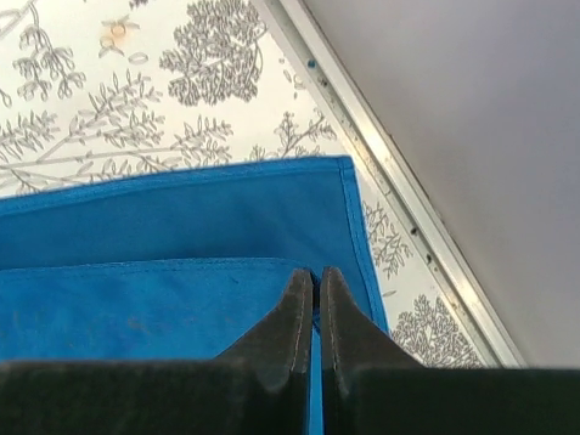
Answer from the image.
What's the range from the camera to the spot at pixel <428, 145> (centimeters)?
27.8 cm
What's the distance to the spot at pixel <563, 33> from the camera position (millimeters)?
169 mm
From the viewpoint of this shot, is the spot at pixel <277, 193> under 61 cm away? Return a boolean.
true
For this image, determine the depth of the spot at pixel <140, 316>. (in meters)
0.226 m
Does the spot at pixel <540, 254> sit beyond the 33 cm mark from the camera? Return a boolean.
false
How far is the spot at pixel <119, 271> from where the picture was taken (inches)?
9.1 in
